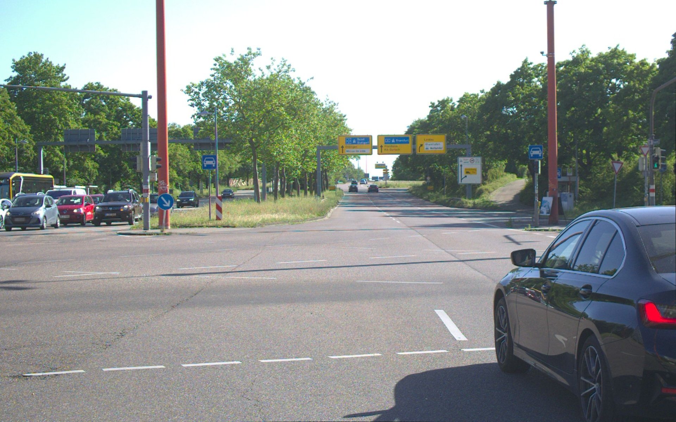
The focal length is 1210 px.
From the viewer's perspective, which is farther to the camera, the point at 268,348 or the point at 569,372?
the point at 268,348

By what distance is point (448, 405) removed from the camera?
29.1ft

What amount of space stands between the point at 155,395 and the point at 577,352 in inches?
129

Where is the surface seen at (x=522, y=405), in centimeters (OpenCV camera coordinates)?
(137, 145, 884)

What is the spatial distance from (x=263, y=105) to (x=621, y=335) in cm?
7301

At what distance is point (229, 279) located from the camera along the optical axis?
20.5 metres

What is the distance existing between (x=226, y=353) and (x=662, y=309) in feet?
19.2

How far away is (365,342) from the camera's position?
40.8ft

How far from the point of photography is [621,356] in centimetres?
722

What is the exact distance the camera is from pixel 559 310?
27.7 feet

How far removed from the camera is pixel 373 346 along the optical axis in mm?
12217

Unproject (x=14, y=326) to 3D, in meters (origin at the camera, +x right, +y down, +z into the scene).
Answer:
(-3.65, 1.36, 13.73)

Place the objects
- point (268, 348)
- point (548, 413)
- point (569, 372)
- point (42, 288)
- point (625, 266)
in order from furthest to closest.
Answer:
point (42, 288), point (268, 348), point (569, 372), point (548, 413), point (625, 266)

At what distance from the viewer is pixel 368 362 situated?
11.1 m

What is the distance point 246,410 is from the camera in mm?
8751

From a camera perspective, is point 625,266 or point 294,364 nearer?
point 625,266

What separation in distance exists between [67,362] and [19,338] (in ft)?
5.78

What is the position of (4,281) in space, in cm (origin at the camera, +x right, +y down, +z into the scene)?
(-560, 125, 2040)

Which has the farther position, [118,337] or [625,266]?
[118,337]

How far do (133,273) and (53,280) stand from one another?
188 centimetres

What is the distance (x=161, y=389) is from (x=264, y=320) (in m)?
4.73

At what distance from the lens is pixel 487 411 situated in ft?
28.3

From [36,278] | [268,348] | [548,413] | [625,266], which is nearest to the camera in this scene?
[625,266]
